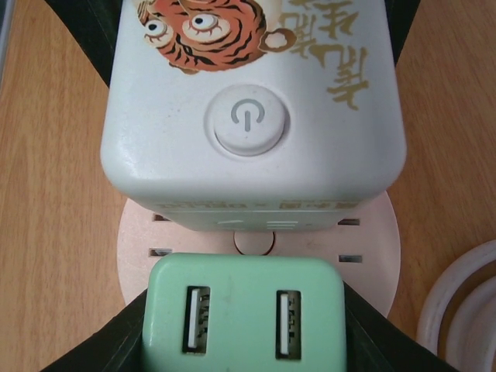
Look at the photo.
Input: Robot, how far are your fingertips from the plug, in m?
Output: 0.038m
